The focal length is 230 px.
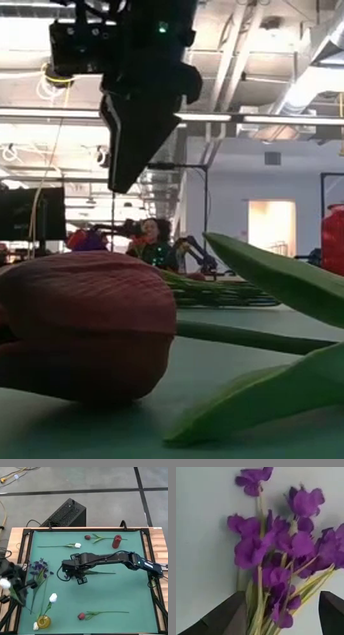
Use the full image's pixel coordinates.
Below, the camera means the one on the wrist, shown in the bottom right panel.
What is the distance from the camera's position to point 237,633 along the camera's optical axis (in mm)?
83

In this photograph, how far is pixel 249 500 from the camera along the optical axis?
0.653 feet

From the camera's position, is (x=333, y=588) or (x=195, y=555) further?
(x=333, y=588)

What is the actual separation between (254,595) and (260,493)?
0.087 metres

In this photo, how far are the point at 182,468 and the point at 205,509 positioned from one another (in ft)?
0.121

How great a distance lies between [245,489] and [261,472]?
2.0 centimetres

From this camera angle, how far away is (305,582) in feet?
0.641

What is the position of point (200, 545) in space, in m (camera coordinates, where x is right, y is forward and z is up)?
(-0.051, 0.194, 0.004)

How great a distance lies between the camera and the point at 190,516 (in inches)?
7.49

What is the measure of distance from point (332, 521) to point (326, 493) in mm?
27

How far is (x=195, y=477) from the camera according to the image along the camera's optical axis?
0.188 metres

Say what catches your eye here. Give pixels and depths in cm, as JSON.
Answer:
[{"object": "purple sprig", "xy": [298, 541], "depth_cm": 15.9}]

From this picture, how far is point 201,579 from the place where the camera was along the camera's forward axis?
0.647ft

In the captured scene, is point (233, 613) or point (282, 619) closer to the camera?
point (233, 613)

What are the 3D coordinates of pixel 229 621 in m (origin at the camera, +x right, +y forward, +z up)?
(-0.010, 0.072, -0.023)

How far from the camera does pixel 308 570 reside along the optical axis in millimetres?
199

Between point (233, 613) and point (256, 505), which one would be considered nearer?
point (233, 613)

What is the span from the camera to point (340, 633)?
0.259 feet
